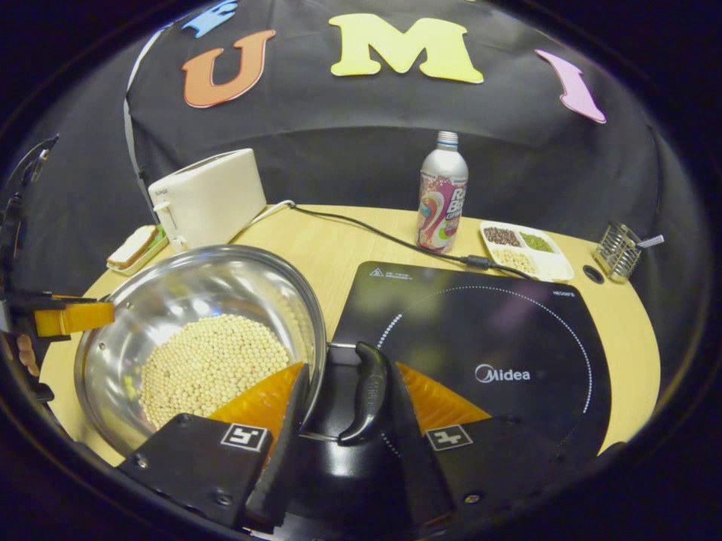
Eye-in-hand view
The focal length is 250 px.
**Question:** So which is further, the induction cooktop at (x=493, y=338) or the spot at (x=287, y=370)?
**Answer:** The induction cooktop at (x=493, y=338).

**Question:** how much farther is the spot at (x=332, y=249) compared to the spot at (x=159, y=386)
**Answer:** 8.2 inches.

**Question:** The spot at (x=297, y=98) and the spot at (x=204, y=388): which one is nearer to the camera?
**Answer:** The spot at (x=204, y=388).

